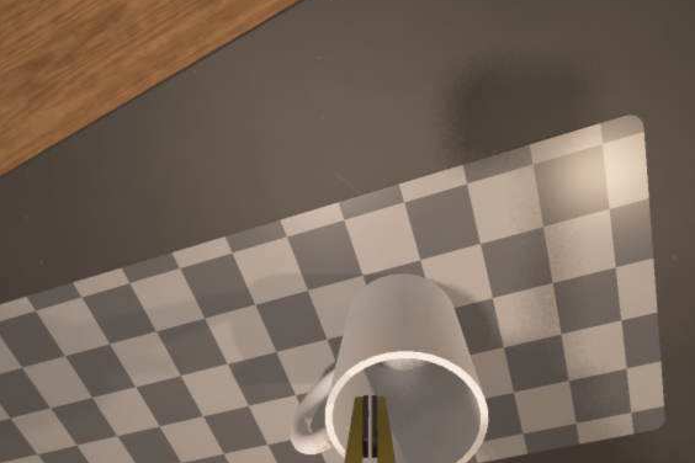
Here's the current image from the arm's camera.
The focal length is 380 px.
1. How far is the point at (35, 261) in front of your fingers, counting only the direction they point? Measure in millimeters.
111 mm.
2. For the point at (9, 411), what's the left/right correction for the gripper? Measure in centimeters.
Left 26 cm.
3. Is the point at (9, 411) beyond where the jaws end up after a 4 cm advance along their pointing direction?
Yep.
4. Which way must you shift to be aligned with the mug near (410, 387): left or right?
Right.
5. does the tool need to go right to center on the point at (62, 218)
Nope.
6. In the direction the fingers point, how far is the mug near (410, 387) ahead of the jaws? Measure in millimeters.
62 mm.
